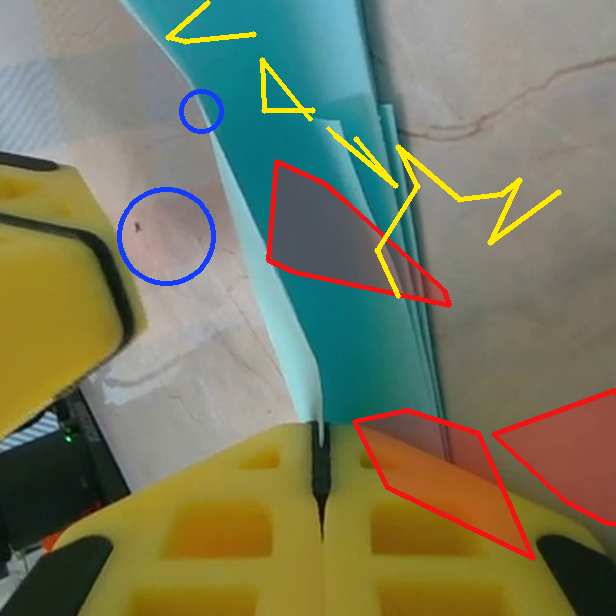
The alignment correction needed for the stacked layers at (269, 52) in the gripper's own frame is 0.7 cm left and 5.3 cm up.
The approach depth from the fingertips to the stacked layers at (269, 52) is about 1.6 cm.
